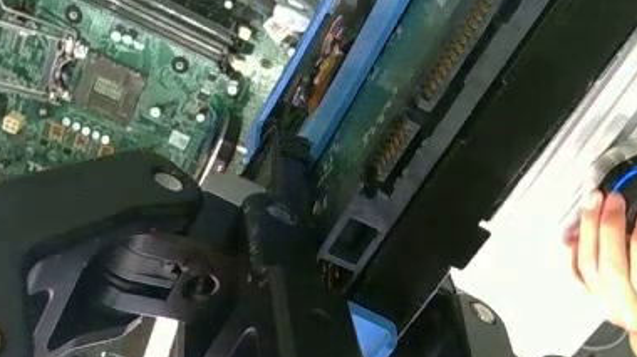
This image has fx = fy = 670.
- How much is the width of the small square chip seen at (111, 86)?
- Looks like 39 millimeters.
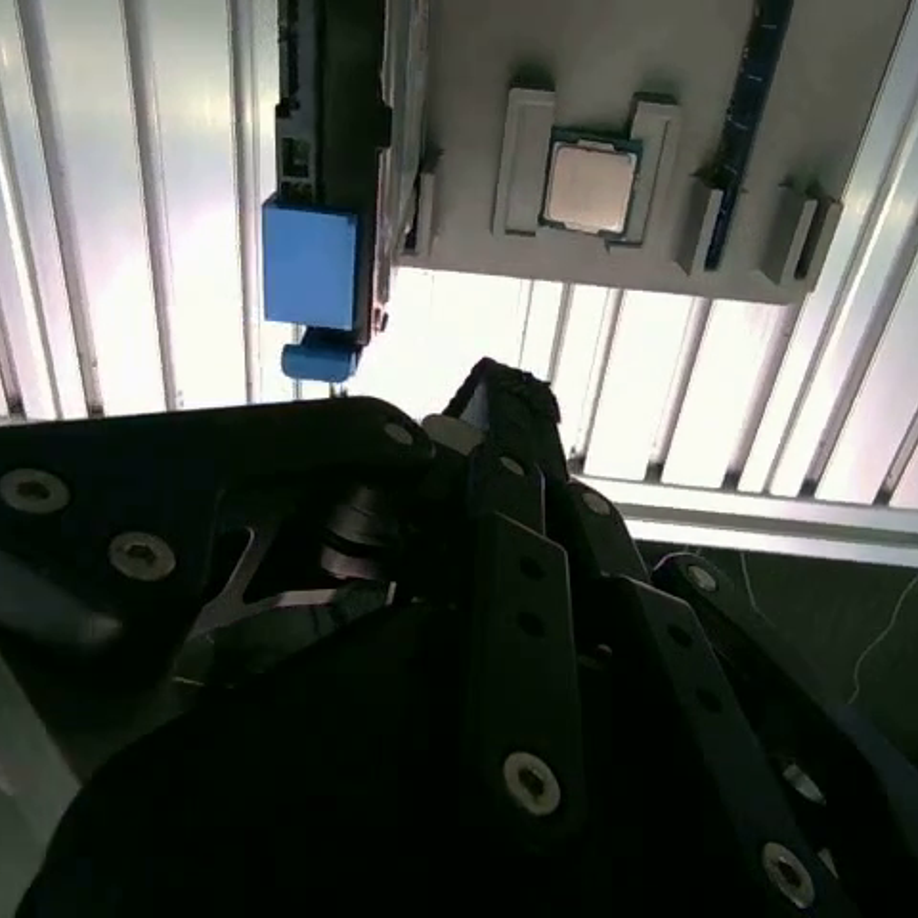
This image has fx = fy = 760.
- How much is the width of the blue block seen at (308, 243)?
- Looks like 20 millimeters.
